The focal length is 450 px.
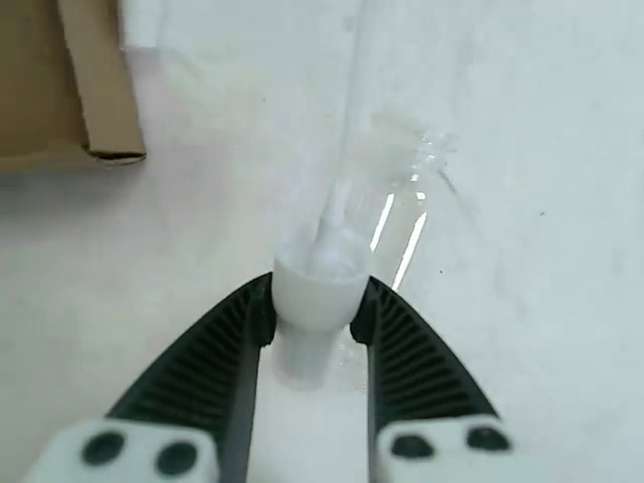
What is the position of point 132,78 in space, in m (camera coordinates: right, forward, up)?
(-0.093, 0.211, 0.076)

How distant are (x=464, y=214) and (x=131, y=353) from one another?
173 millimetres

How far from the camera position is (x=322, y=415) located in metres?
0.22

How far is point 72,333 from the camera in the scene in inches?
8.77

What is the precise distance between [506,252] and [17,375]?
0.807 feet

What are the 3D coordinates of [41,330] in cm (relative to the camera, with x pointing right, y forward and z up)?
(-14.3, 22.3, -4.3)

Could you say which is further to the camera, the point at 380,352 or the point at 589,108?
the point at 589,108

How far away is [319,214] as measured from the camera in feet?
0.70

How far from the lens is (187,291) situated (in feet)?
0.72

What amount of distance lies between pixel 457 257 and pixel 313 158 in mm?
82

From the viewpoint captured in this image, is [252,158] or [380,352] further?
[252,158]

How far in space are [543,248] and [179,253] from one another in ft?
0.56

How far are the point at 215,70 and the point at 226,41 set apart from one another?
14 millimetres

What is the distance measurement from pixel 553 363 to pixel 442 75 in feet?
0.47

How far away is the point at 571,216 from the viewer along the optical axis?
0.21 m

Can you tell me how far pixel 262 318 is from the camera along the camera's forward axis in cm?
12.1

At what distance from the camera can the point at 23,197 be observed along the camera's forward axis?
0.22 metres

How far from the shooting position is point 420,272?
0.701 ft

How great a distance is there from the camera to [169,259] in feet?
0.71

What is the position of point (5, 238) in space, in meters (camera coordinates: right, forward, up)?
(-0.159, 0.221, 0.002)
